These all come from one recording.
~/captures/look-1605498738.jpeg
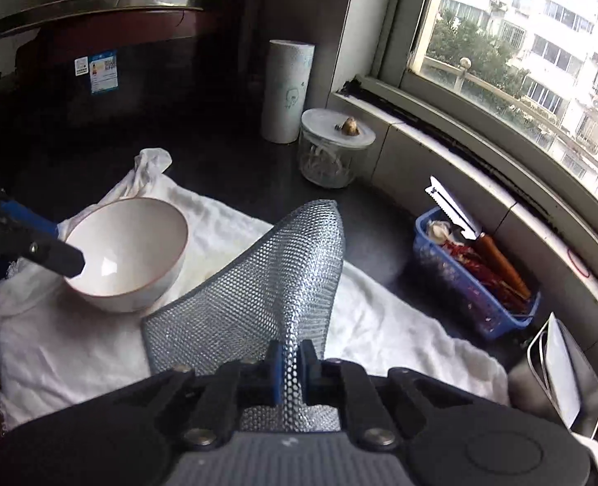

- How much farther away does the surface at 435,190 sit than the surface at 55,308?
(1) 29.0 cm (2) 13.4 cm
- 2
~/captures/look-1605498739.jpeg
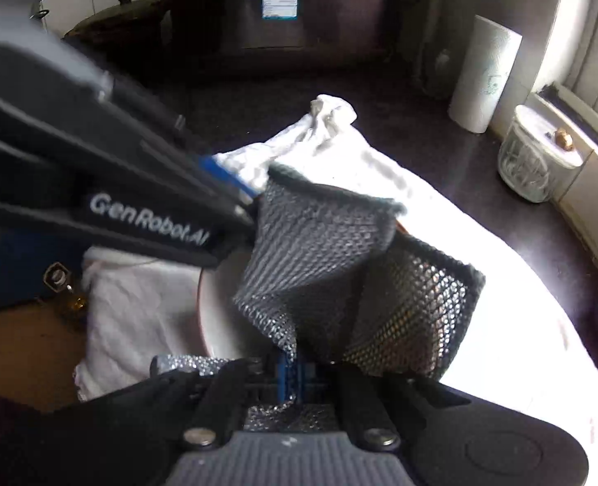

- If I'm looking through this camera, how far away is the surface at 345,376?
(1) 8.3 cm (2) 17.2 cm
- 1
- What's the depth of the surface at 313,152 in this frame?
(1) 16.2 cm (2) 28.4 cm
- 2
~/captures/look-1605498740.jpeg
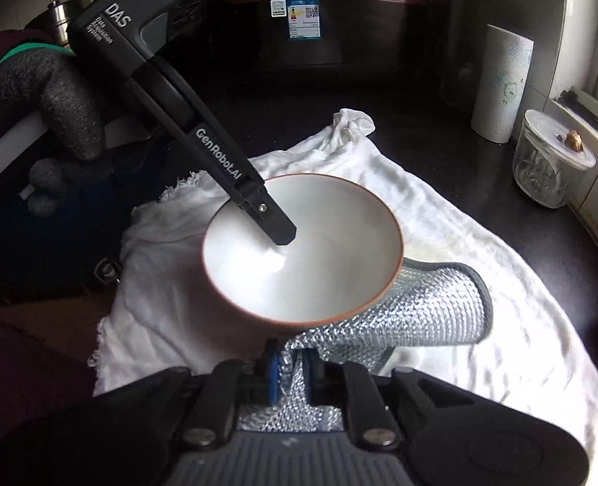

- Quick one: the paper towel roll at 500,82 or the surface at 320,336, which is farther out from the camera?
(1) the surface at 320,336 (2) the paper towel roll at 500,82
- 2
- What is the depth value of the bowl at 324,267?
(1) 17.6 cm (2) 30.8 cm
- 1
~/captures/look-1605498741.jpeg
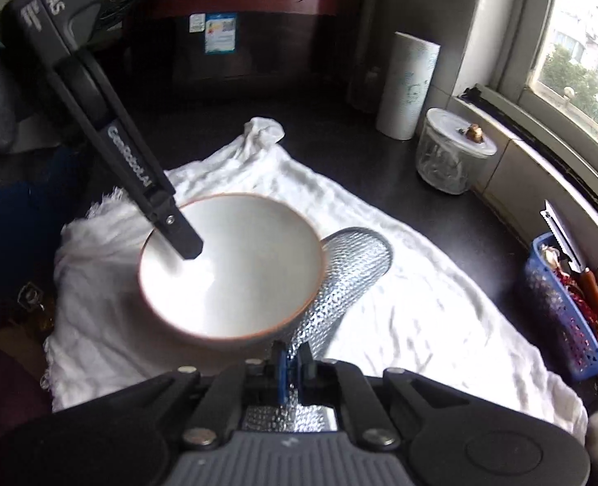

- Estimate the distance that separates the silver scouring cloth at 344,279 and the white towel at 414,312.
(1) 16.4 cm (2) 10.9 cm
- 2
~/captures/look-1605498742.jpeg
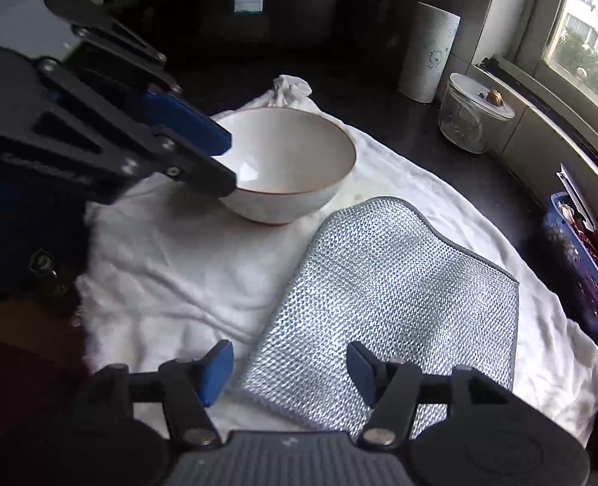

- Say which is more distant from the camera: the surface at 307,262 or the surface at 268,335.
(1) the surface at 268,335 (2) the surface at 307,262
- 2
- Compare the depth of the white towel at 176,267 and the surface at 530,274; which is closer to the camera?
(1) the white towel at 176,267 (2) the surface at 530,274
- 1
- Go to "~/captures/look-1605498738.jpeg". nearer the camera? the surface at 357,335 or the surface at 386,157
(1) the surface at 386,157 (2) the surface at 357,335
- 2
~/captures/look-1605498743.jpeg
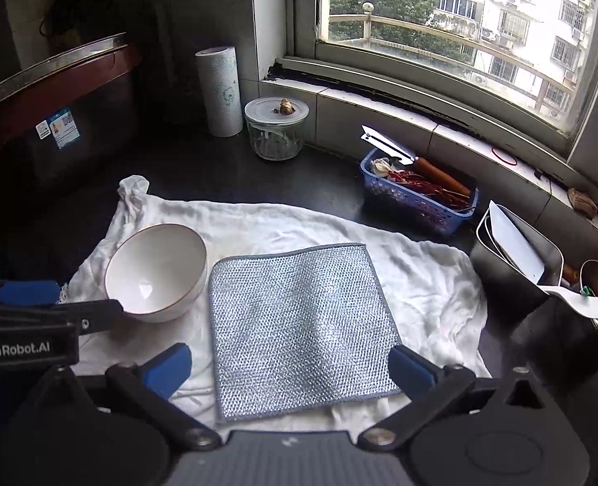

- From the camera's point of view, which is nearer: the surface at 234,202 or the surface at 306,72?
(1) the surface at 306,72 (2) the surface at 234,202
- 2
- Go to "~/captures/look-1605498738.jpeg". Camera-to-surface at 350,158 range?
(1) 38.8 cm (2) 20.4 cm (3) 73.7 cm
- 1
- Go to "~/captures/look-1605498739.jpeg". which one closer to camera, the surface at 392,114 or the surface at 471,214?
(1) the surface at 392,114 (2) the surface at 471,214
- 2
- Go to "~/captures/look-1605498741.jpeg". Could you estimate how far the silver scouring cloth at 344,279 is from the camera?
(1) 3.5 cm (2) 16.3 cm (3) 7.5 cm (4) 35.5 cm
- 2
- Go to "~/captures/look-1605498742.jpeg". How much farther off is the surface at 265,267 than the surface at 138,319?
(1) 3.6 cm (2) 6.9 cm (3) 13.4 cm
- 1
